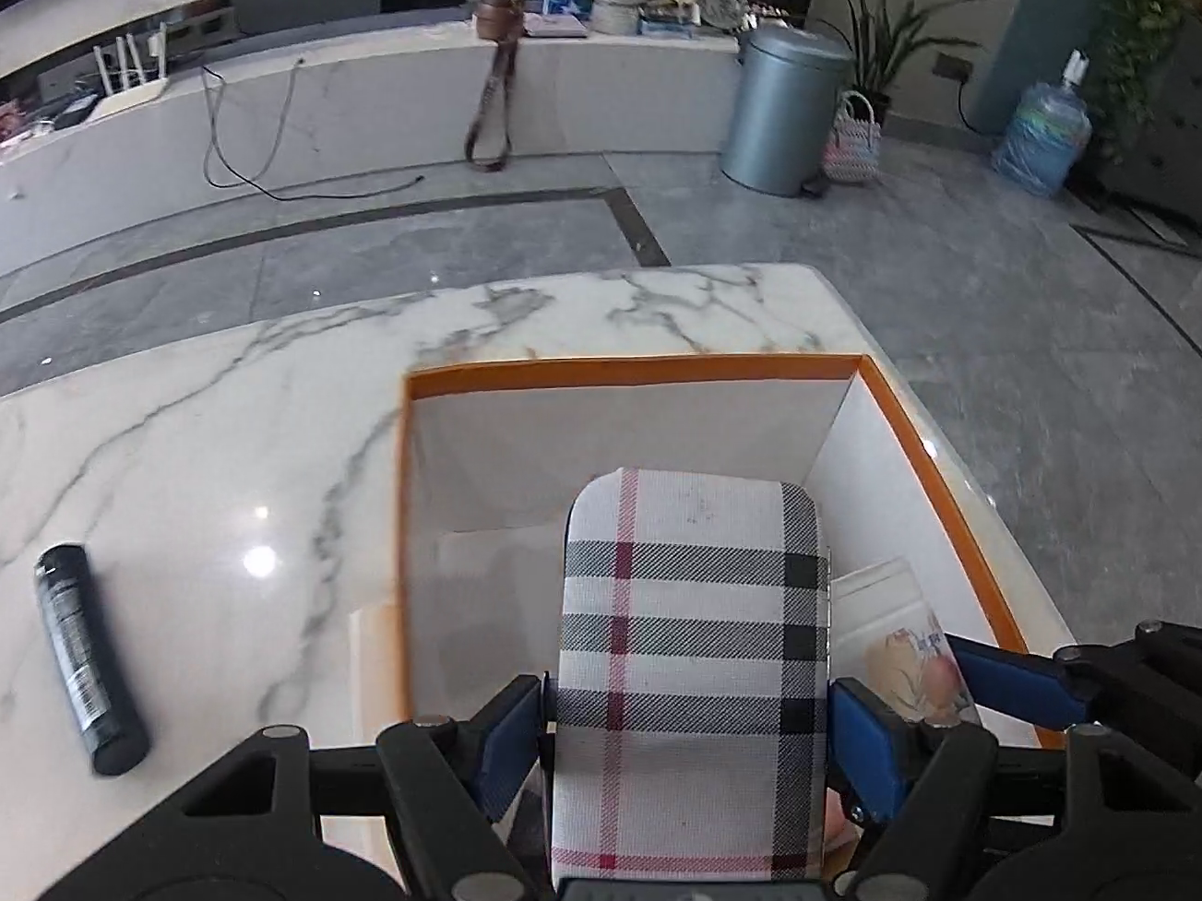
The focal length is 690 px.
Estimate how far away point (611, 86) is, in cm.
135.3
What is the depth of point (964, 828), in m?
0.067
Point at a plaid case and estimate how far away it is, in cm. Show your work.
Position in the image: (692, 679)
Edges: (558, 675), (826, 681)
Apparent size = √((826 - 558)² + (681 - 675)²) = 268 px
True size ≈ 5.4 cm
Depth = focal length · true size / apparent size = 690 · 5.4 / 268 = 13.9 cm
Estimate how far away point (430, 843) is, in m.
0.064
